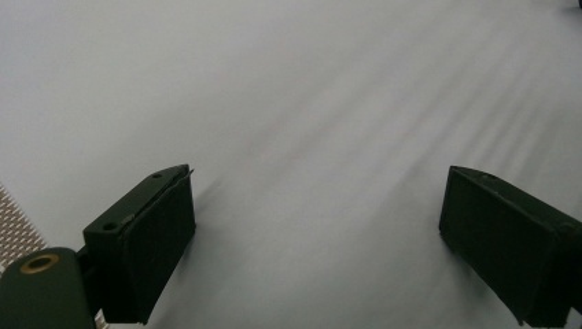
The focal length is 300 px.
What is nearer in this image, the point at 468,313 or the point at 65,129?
the point at 468,313

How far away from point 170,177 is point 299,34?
0.098m

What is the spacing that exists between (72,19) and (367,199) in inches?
6.55

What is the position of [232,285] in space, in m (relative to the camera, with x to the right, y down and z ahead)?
(-0.018, 0.037, 0.092)

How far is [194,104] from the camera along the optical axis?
123mm

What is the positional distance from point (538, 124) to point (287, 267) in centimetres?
11.6

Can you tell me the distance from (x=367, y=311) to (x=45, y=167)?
0.123 m

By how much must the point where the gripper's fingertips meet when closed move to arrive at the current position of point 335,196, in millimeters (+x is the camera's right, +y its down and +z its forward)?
(6, 4, -8)

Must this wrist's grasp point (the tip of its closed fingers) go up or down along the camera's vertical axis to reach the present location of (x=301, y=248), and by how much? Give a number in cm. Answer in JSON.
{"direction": "down", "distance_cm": 2.0}

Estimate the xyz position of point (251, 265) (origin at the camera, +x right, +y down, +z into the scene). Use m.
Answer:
(-0.012, 0.032, 0.094)

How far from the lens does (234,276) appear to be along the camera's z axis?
0.304 ft

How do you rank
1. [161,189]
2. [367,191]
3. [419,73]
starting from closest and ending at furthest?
[161,189] → [367,191] → [419,73]

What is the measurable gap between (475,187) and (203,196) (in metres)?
0.083

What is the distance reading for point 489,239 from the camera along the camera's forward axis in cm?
7.1

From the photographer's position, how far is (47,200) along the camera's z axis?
0.103m

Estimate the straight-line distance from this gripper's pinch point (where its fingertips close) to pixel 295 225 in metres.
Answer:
0.020

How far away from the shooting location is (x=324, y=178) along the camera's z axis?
108 millimetres

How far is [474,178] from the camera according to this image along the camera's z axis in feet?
0.252

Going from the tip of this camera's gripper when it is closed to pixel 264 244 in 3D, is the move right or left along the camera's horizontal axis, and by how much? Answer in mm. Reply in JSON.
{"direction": "left", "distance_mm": 18}

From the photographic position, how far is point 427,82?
0.130 m

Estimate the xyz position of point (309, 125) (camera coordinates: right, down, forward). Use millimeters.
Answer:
(7, -16, 119)

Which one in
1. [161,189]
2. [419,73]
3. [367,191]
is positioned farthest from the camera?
[419,73]

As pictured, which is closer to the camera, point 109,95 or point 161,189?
point 161,189

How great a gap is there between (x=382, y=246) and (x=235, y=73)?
93 mm

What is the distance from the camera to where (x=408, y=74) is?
132mm

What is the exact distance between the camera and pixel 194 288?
0.091 meters
